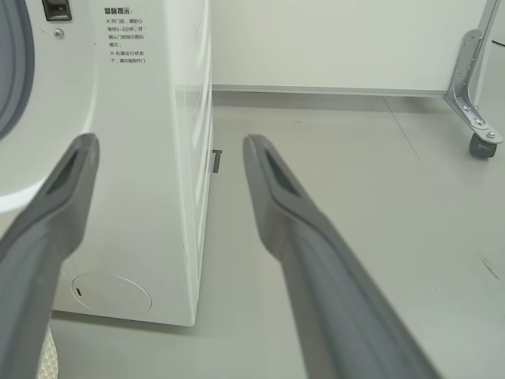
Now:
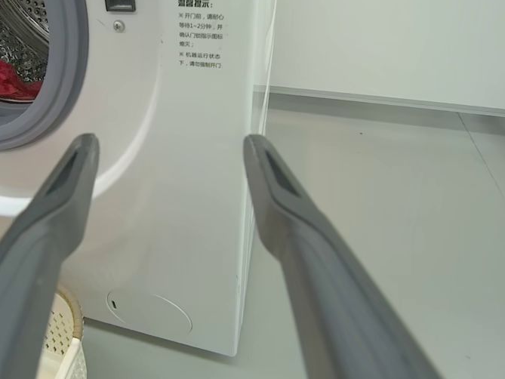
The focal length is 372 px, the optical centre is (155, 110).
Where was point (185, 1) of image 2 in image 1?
[110, 9]
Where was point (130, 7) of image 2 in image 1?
[67, 17]
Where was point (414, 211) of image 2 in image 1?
[347, 185]
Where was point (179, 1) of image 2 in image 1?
[105, 10]
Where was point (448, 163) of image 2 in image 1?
[375, 141]
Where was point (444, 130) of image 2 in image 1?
[371, 113]
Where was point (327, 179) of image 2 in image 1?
hidden
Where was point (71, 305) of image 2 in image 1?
hidden
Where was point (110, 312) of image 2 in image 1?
[75, 300]
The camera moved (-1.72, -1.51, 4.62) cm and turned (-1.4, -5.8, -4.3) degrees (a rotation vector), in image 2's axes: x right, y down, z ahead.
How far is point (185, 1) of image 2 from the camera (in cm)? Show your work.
In image 1: (110, 9)
Lens distortion: small
Corrected for the turn = (110, 9) rotated by (1.4, 5.8, 4.3) degrees = (156, -2)
Disparity in x = 156 - 185 = -29 px
Pixels from centre = 156 - 155 = 1 px
Depth = (focal length · move right - pixels from centre · move ahead) / disparity = (372 · (-1.72) - 1 · 4.62) / (-29) = (-639.84 - 4.62) / (-29) = -644.46 / (-29) = 22.2 cm
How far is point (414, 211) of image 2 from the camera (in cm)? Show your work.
In image 1: (347, 185)
Lens distortion: too large to triangulate
Depth ≈ 62.7 cm
